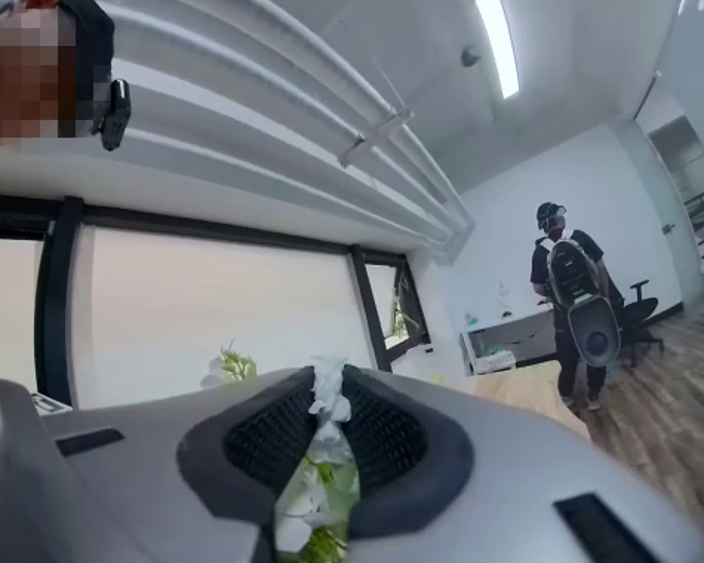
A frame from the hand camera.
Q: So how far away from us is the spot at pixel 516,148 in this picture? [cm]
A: ~222 centimetres.
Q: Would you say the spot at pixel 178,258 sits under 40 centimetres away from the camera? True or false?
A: False.
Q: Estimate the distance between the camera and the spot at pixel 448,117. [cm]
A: ~216 centimetres.
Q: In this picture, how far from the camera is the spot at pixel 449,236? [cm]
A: ~283 centimetres.
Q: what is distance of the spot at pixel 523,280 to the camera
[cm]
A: ~229 centimetres.
